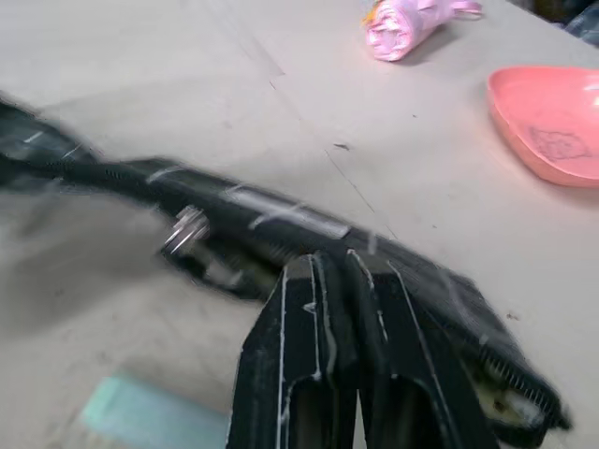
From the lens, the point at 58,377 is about 17.4 cm away.
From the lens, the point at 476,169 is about 28.8 cm away.
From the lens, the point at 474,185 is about 27.7 cm away.
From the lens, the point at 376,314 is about 6.5 cm away.
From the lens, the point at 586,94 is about 31.4 cm away.
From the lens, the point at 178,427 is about 15.9 cm away.
